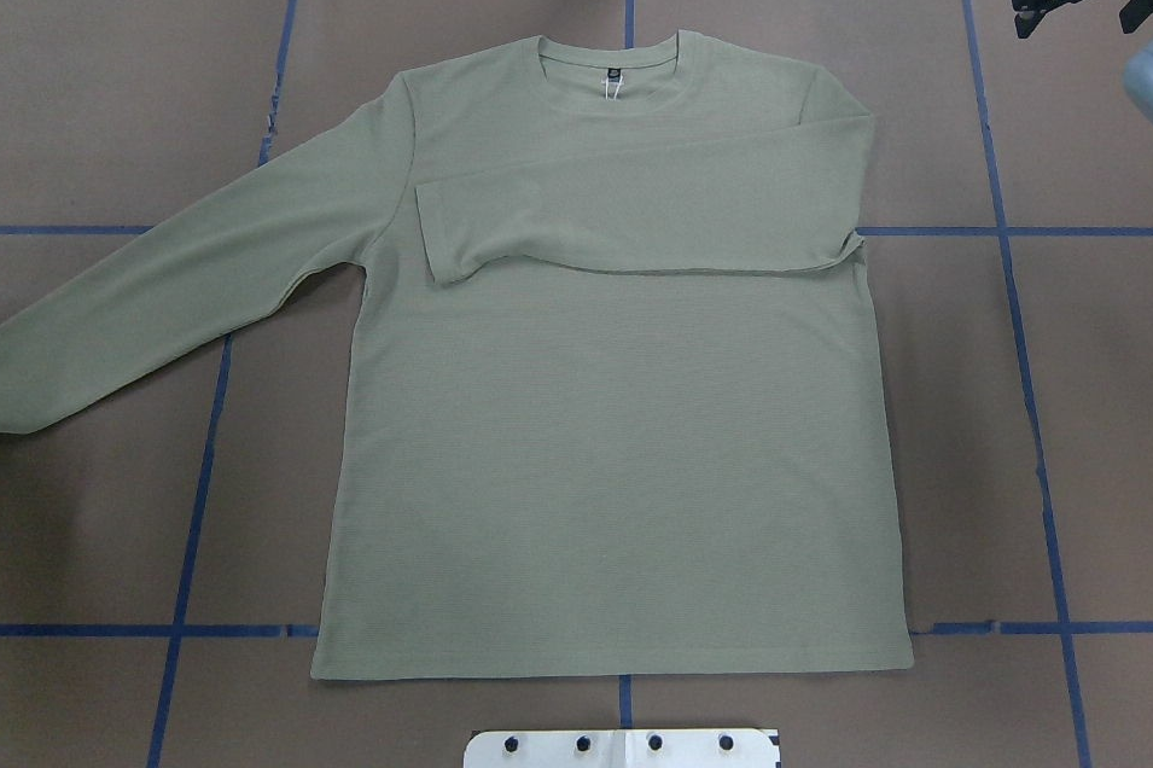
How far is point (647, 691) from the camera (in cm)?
73.8
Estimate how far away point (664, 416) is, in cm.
82.5
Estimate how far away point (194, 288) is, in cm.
86.5
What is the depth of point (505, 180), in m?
0.911
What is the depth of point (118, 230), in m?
0.892
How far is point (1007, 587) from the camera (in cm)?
77.1
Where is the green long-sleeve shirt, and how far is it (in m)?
(606, 383), 0.835 m
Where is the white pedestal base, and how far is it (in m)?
(484, 749), 0.709 m
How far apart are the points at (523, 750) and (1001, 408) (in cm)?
54.3
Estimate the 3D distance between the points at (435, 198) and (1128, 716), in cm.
82.1
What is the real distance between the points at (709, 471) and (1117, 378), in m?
0.425
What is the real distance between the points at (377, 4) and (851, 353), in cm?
68.5
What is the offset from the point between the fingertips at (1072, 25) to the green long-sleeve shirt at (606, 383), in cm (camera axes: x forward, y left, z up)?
11.6, 40.2, -31.1
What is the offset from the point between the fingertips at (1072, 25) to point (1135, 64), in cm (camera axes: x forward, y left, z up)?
-21.3, 6.9, -10.1
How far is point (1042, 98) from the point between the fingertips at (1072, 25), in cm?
26.3
